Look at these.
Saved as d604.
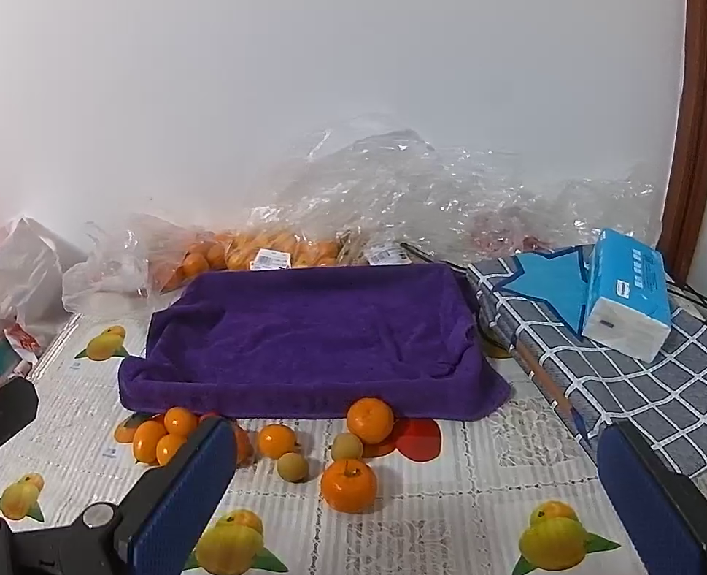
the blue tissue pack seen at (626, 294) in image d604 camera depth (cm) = 38.7
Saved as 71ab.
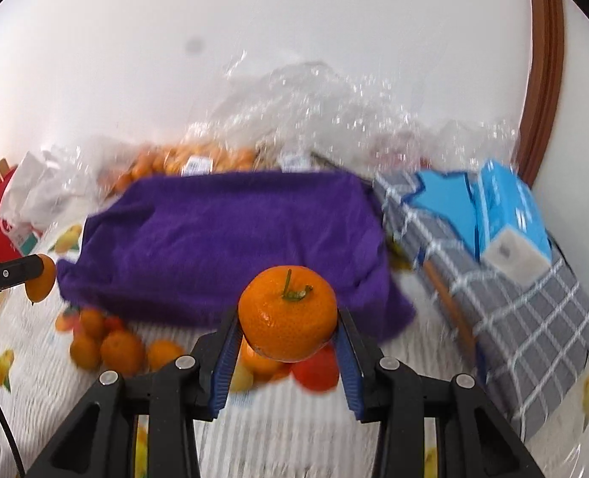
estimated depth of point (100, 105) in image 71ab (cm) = 39.9
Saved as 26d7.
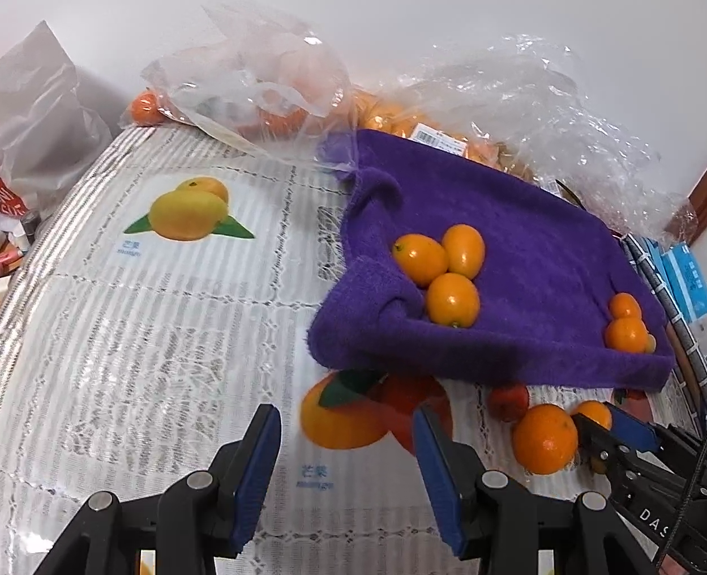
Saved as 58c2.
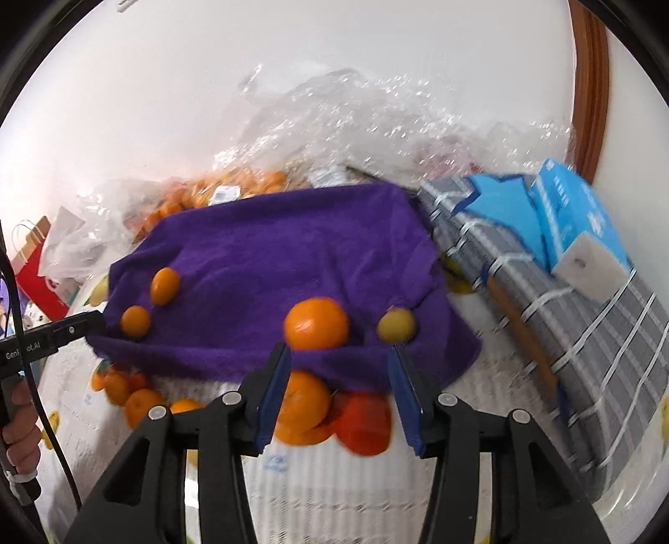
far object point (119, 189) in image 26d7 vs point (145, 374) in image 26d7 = point (119, 189) in image 26d7
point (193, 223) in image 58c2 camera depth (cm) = 30.2
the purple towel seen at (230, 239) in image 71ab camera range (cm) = 29.3
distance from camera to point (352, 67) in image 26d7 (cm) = 36.8
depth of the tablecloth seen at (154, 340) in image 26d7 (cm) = 15.5
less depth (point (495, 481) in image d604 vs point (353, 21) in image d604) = point (495, 481) in image d604
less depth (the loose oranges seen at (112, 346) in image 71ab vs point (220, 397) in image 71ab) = point (220, 397) in image 71ab
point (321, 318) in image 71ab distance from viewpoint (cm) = 9.5
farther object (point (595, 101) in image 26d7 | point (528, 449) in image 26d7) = point (595, 101) in image 26d7
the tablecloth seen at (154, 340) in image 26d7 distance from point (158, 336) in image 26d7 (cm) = 0.3
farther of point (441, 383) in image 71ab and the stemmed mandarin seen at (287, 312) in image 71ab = stemmed mandarin seen at (287, 312) in image 71ab
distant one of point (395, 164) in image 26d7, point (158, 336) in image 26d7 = point (395, 164) in image 26d7
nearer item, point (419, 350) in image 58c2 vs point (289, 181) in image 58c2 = point (419, 350) in image 58c2
